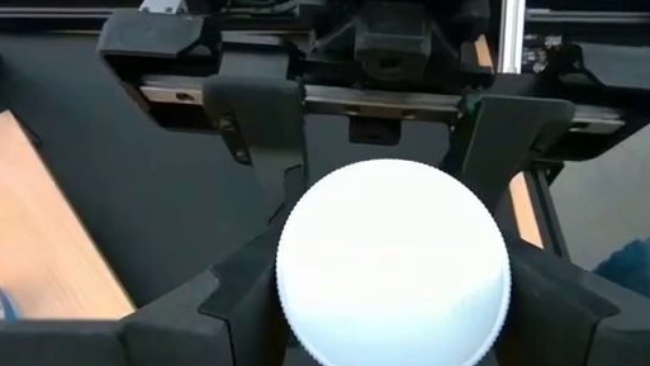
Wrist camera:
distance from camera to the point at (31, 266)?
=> 299mm
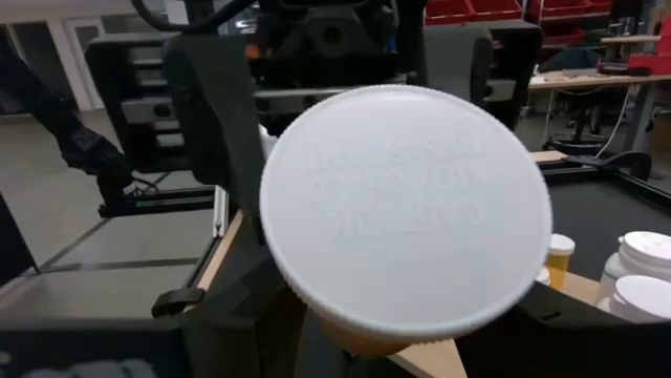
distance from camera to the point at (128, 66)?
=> 136mm
